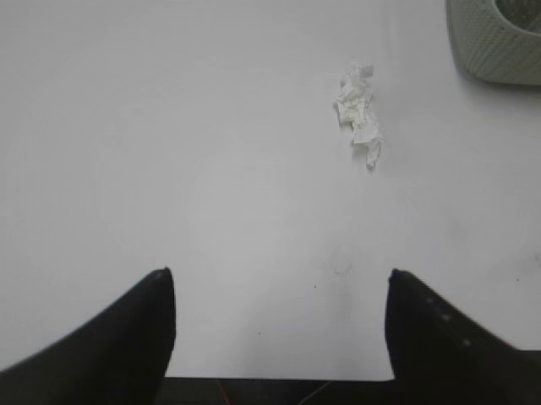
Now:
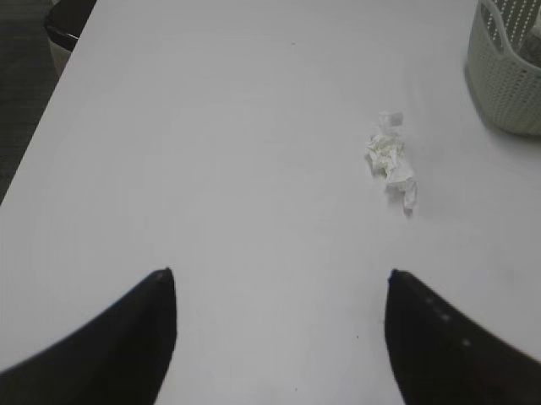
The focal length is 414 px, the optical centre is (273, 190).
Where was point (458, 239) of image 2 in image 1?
[415, 195]
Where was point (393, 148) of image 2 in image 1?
[361, 101]
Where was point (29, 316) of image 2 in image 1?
[8, 272]
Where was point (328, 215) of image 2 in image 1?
[293, 170]
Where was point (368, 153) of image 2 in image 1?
[336, 103]
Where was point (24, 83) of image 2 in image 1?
out of view
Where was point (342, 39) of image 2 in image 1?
out of view
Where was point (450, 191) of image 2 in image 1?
[413, 144]
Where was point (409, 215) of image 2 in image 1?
[371, 170]
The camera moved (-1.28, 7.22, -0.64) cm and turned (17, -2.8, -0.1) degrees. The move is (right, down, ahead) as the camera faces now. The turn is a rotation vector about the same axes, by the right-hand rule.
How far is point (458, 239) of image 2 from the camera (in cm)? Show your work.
Same point in image 1: (415, 195)
Lens distortion: small
Without the rotation = (415, 195) rotated by (-17, 2.8, 0.1) degrees = (446, 324)
Disparity in y = 324 - 239 = 85 px
Pixels from centre = 324 - 190 = 134 px
Depth = (focal length · move down - pixels from centre · move ahead) / disparity = (414 · 7.22 - 134 · (-0.64)) / 85 = (2989.08 - (-85.76)) / 85 = 3074.84 / 85 = 36.2 cm
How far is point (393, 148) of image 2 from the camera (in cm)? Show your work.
Same point in image 1: (361, 101)
Lens distortion: small
Without the rotation = (361, 101) rotated by (-17, 2.8, 0.1) degrees = (381, 225)
Disparity in y = 225 - 148 = 77 px
Pixels from centre = 225 - 190 = 35 px
Depth = (focal length · move down - pixels from centre · move ahead) / disparity = (414 · 7.22 - 35 · (-0.64)) / 77 = (2989.08 - (-22.4)) / 77 = 3011.48 / 77 = 39.1 cm
